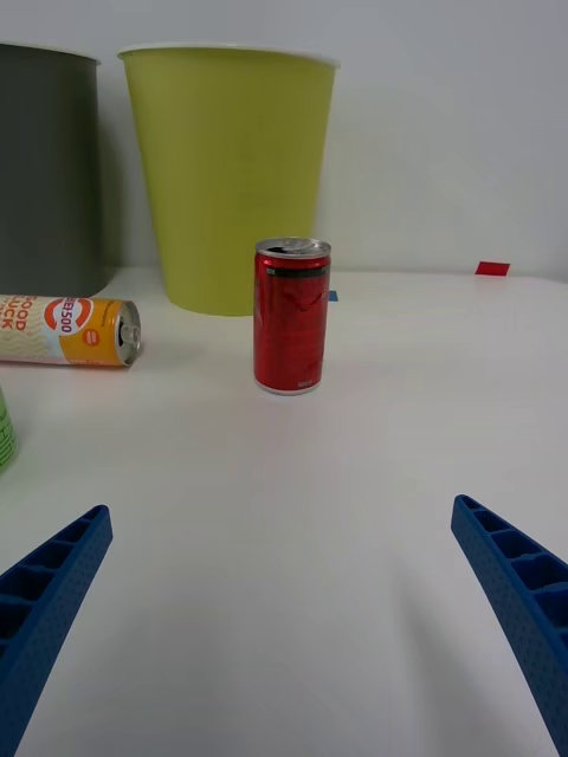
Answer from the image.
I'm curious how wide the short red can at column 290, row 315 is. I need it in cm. approx. 5.1 cm
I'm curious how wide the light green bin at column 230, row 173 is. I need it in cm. approx. 17.2 cm
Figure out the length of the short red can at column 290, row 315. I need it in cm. approx. 11.1 cm
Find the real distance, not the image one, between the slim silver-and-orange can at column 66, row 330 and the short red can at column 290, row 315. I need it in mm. approx. 171 mm
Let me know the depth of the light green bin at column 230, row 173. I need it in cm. approx. 41.0 cm
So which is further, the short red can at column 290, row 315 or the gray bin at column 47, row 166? the gray bin
